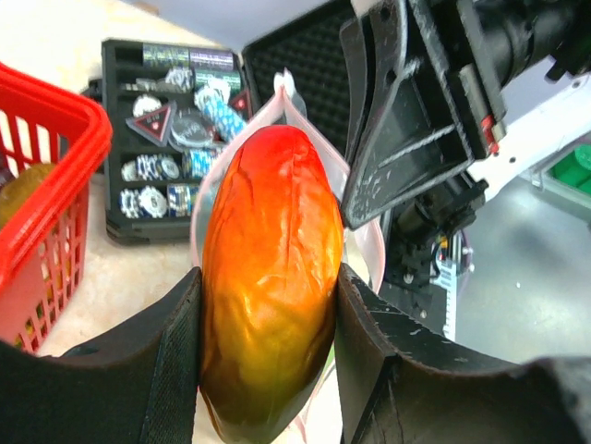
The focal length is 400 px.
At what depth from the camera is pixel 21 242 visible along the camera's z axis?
0.206 meters

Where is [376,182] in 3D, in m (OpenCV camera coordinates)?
(0.043, -0.021, 0.218)

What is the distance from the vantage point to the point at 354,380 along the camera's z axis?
0.339 ft

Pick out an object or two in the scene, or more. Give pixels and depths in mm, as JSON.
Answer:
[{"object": "glossy orange-red toy fruit", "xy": [271, 268], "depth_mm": 117}, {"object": "red lattice basket", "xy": [72, 166], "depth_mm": 239}]

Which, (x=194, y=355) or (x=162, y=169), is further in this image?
(x=162, y=169)

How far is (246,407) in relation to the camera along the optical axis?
0.114m

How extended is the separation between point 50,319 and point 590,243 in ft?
2.891

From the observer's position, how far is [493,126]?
0.725 feet

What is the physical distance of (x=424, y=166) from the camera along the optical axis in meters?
0.233

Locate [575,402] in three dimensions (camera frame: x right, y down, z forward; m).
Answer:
(0.024, 0.016, 0.036)

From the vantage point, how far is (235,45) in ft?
2.634

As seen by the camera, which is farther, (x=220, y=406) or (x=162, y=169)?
(x=162, y=169)

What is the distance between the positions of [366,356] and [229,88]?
1.818 feet

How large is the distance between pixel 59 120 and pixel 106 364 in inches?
10.89

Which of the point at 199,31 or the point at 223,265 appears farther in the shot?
the point at 199,31

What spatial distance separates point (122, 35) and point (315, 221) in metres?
0.695

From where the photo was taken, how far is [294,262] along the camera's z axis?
0.119m

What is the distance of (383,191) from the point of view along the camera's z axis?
0.725 feet
